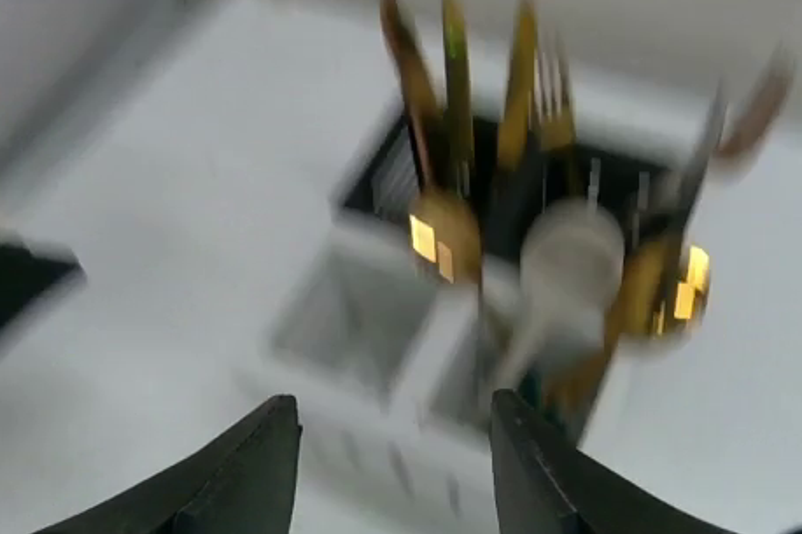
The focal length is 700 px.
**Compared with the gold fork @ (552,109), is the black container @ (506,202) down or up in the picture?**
down

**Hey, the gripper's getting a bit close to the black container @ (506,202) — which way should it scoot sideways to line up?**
right

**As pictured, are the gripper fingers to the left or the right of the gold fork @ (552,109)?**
left

